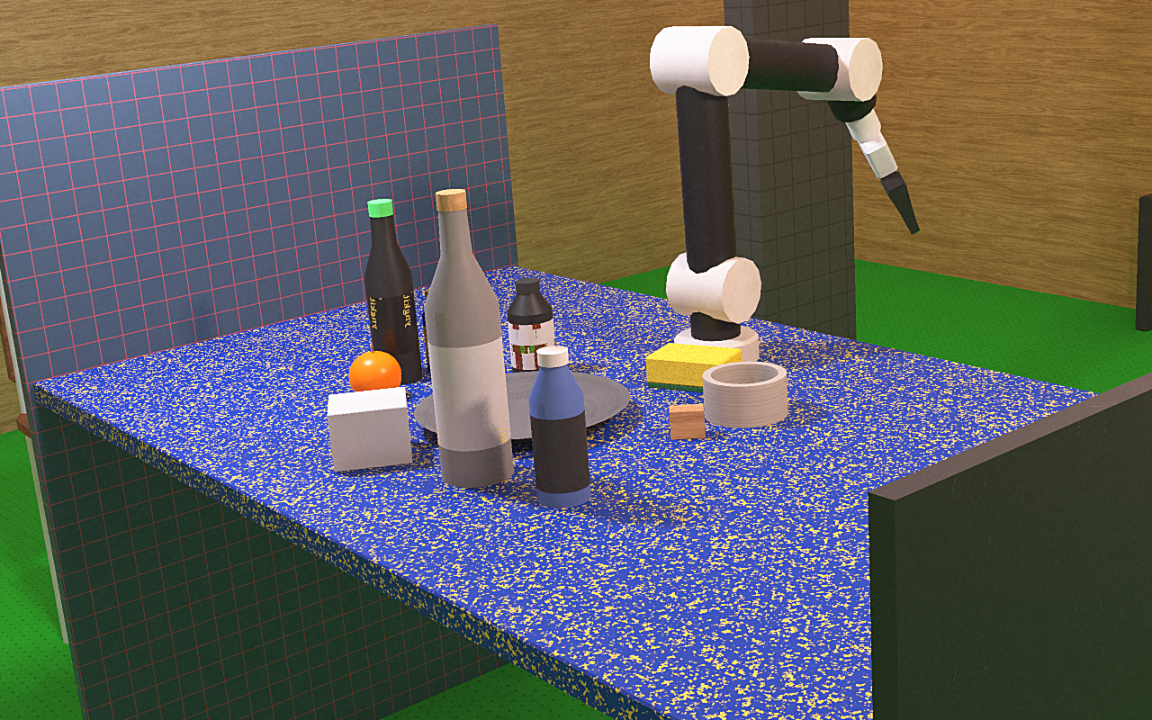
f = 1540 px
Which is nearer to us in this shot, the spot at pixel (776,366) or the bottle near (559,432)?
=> the bottle near (559,432)
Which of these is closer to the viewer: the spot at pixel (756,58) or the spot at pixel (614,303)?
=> the spot at pixel (756,58)
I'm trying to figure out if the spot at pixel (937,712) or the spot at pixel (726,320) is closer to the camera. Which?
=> the spot at pixel (937,712)
